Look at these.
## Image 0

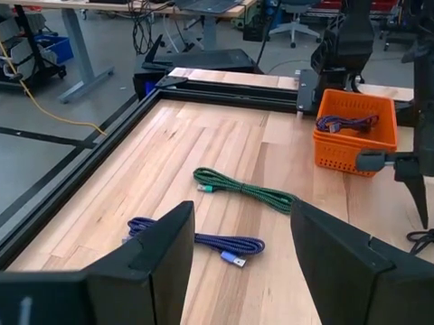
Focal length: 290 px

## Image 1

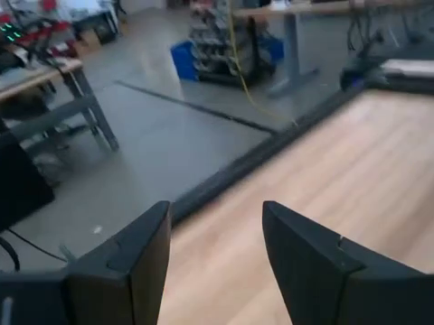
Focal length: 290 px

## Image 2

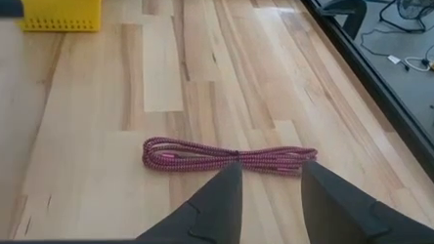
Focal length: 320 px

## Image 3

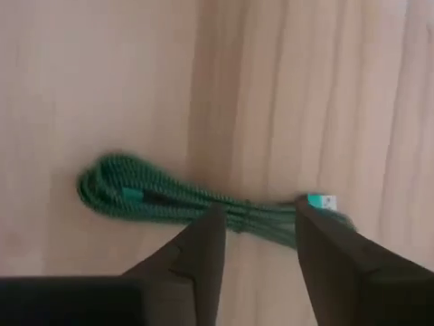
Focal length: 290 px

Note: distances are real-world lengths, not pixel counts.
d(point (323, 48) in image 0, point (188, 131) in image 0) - 29 centimeters
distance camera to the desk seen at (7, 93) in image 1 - 196 centimeters
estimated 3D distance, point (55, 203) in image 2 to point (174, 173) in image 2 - 10 centimeters
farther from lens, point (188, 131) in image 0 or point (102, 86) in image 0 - Point (102, 86) in image 0
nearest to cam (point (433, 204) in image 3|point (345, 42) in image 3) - Point (345, 42) in image 3
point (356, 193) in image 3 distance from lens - 20 centimeters
